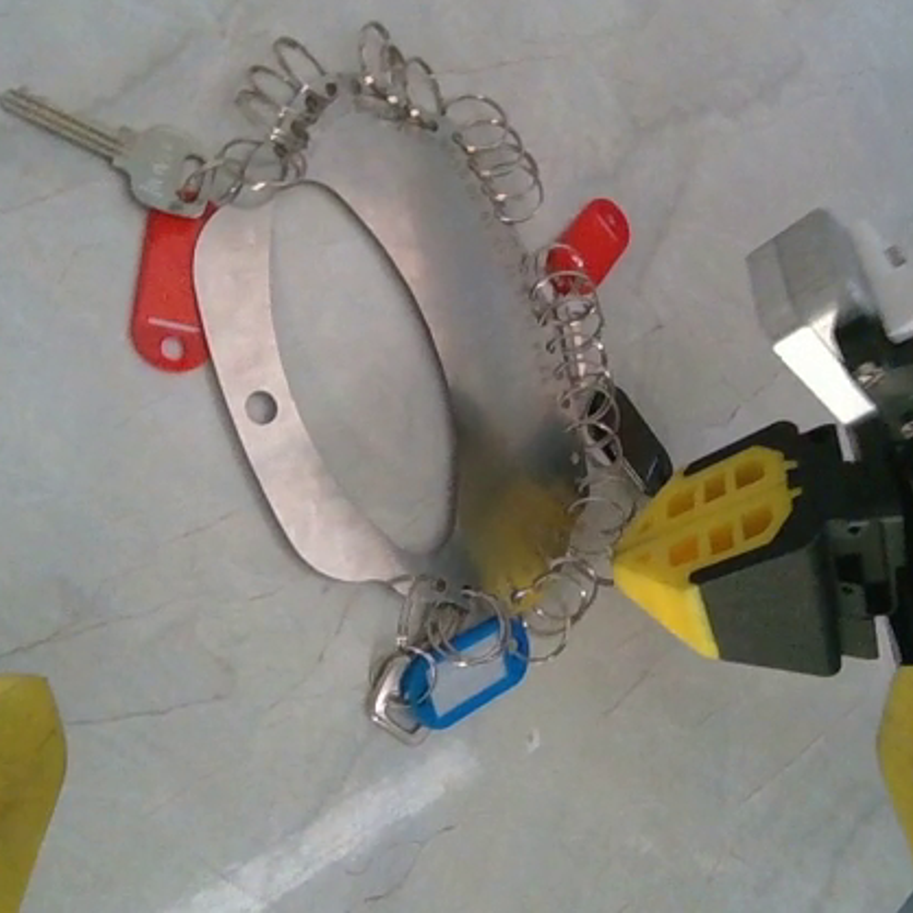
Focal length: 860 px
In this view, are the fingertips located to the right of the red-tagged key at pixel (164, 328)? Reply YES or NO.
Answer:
YES
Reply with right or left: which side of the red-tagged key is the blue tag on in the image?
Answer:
right
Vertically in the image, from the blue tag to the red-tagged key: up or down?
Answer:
up
